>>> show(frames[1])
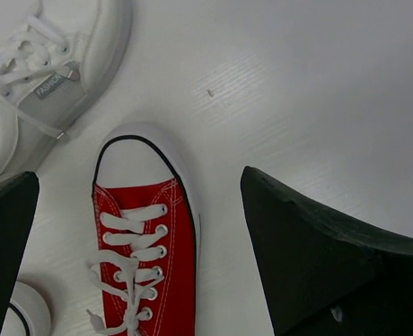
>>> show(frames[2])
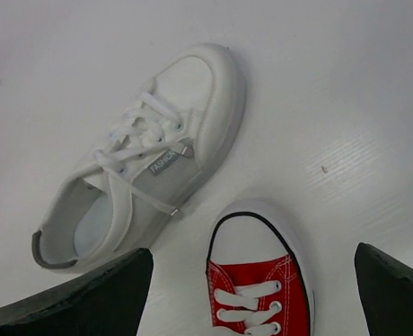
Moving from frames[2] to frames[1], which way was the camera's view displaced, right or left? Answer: right
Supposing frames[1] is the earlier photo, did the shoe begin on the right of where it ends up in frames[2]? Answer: no
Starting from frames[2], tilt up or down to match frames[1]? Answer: down
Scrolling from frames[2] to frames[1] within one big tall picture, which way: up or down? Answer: down
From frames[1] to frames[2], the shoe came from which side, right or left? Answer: left
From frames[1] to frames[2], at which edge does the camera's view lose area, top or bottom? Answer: bottom
